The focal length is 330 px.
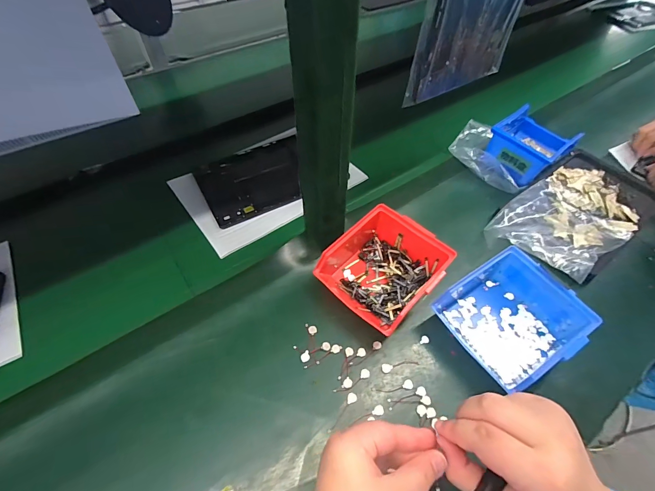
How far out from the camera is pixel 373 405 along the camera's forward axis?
0.355 m

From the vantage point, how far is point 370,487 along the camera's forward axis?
204 mm

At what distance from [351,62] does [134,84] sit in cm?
71.4

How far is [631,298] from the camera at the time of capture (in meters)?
0.457

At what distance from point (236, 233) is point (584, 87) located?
0.877m

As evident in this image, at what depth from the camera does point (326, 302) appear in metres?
0.424

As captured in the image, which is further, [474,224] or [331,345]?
[474,224]

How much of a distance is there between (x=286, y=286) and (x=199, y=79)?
0.680 metres

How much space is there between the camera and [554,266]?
408mm

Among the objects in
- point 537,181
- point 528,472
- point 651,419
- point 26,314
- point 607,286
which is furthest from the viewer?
point 651,419

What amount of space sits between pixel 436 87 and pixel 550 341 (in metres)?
0.346

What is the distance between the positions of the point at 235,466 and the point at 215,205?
1.159ft

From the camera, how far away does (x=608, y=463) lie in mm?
898

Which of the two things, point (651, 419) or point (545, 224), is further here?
point (651, 419)

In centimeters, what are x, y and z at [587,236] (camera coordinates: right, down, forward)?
(37.7, -1.3, 47.9)

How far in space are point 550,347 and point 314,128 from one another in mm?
372

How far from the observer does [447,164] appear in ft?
1.856

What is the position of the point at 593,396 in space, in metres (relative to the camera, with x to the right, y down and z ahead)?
(0.304, 0.172, 0.377)

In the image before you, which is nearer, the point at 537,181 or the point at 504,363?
the point at 504,363

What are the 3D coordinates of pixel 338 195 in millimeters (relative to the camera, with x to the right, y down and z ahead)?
(13, -60, 394)

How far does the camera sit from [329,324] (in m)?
0.408

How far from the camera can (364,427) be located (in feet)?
0.767

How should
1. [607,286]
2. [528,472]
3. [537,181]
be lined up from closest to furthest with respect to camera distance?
[528,472]
[607,286]
[537,181]
